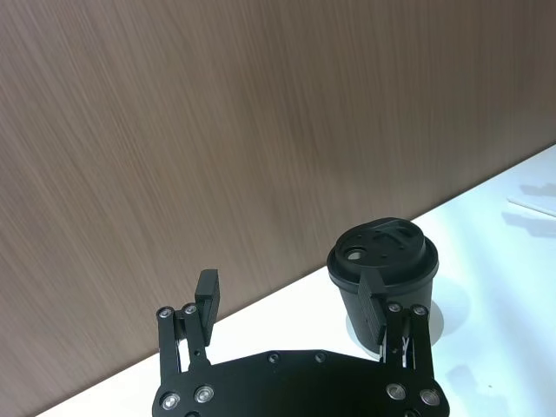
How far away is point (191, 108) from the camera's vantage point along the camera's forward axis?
32.9 cm

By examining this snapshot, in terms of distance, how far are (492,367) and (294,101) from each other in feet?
1.006

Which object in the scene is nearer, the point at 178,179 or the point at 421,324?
the point at 421,324

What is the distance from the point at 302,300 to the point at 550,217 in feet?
1.065

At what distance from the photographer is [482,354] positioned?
0.285m

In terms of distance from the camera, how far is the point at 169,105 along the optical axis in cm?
32.0

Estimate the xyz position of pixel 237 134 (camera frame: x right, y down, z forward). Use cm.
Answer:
(-4.1, -7.9, 35.6)

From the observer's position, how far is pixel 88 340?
35.4 cm

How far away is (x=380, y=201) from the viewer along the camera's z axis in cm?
46.6

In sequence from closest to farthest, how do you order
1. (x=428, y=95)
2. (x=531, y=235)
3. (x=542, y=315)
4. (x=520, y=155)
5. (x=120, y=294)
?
(x=542, y=315) → (x=120, y=294) → (x=531, y=235) → (x=428, y=95) → (x=520, y=155)

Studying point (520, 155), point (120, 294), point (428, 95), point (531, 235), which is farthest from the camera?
point (520, 155)

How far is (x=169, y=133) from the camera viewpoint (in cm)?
32.8

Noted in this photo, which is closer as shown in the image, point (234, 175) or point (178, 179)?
point (178, 179)

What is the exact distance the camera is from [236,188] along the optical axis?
1.223ft

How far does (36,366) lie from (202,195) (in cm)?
23.8

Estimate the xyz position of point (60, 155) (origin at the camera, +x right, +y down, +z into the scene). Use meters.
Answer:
(-0.189, -0.048, 0.295)

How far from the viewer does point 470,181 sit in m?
0.533

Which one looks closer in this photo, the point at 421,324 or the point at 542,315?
the point at 421,324

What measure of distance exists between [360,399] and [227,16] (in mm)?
328

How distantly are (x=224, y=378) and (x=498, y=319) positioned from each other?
0.294 metres

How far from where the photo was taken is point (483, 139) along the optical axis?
1.699 feet

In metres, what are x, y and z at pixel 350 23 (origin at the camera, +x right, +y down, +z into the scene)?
(0.080, -0.206, 0.372)

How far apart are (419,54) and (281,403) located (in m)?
0.440
